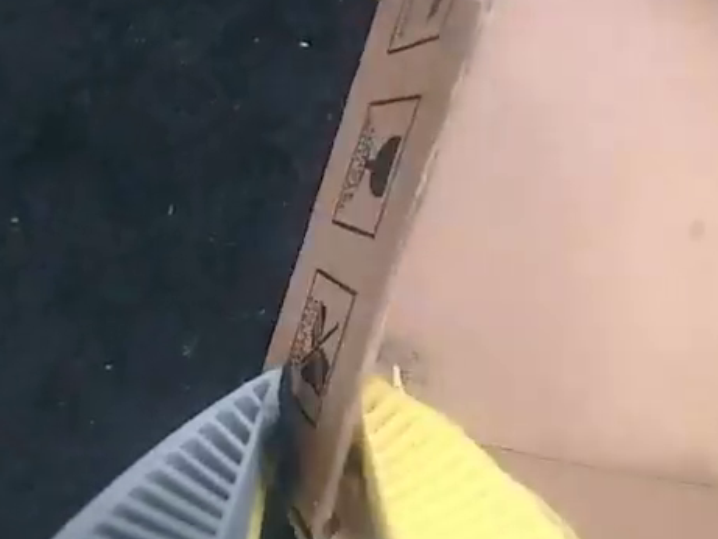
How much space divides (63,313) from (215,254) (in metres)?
0.030

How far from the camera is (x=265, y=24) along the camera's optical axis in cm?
13.7

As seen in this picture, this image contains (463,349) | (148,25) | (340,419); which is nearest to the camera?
(340,419)

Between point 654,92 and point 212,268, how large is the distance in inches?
4.24

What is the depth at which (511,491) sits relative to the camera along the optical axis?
94 mm

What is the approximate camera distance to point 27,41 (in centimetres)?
12.4

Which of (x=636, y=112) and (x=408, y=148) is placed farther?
(x=636, y=112)

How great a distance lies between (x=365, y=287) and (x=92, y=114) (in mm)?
60

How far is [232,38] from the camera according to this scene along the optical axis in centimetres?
13.5

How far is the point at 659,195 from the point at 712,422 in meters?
0.068

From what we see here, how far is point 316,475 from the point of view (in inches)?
4.30

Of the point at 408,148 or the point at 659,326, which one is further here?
the point at 659,326

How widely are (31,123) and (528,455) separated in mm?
126

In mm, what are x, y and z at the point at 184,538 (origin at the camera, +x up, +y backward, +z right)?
(-34, -88, -22)

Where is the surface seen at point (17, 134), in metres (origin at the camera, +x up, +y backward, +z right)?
(0.023, -0.126, -0.059)

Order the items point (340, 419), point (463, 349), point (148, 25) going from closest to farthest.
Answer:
point (340, 419)
point (148, 25)
point (463, 349)

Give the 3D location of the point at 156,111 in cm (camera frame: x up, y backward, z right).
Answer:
(2.9, -13.3, -3.7)

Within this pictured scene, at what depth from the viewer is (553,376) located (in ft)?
0.543

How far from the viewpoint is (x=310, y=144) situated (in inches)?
5.64

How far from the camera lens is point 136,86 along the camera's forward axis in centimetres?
13.1

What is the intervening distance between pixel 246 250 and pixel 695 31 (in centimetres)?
11.4

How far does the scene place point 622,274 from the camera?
0.553 ft
